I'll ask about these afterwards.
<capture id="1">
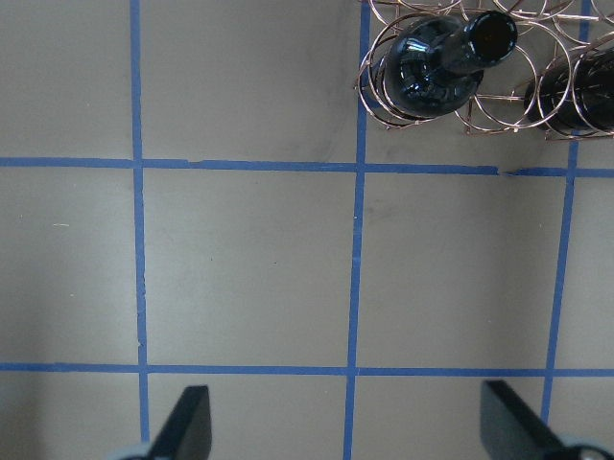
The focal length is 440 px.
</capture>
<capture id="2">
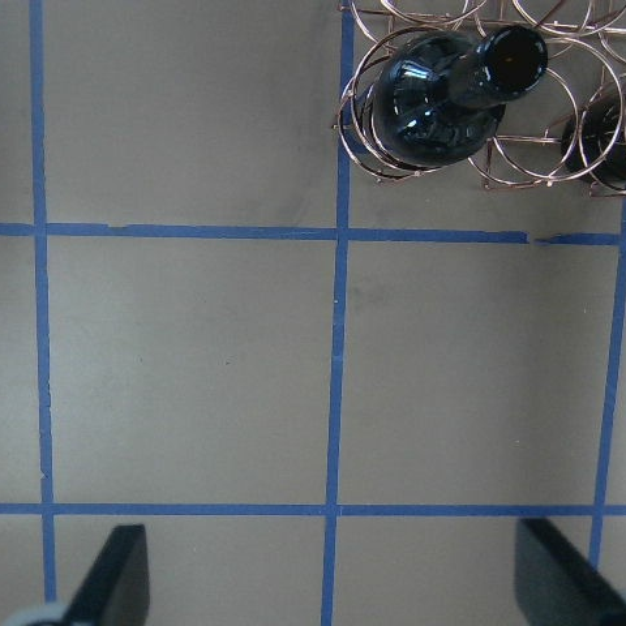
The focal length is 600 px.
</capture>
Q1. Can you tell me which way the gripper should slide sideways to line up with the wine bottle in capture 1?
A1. Right

